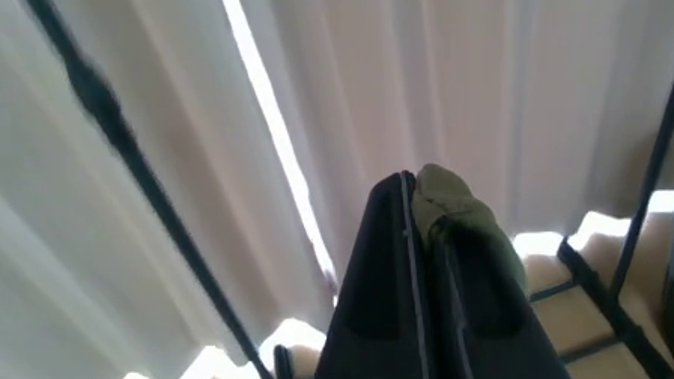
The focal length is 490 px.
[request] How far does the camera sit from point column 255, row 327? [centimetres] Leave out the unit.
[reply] 112.1
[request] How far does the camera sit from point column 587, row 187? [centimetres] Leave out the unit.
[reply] 108.4
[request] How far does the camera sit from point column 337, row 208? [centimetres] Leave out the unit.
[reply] 91.9
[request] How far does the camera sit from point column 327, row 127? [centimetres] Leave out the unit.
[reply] 81.3
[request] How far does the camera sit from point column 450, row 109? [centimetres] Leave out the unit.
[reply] 85.6
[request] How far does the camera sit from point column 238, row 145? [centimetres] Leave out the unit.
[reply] 79.0
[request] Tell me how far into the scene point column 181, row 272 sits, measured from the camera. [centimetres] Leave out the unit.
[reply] 92.8
